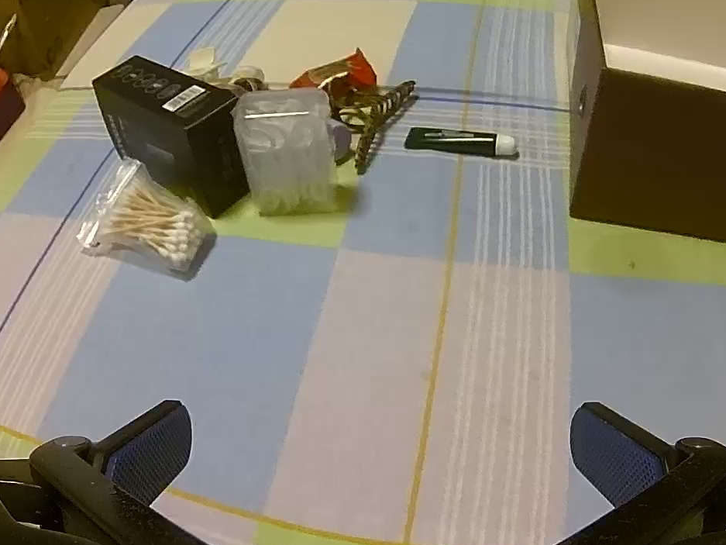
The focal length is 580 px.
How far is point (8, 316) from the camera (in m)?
0.34
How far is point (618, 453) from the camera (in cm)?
10.6
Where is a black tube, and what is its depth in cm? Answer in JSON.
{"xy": [461, 140], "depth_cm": 41.0}
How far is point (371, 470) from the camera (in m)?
0.27
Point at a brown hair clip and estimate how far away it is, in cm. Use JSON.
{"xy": [380, 115], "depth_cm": 43.1}
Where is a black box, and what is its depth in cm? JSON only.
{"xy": [170, 131], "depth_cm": 33.8}
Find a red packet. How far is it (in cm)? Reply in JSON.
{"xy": [341, 73], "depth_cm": 44.7}
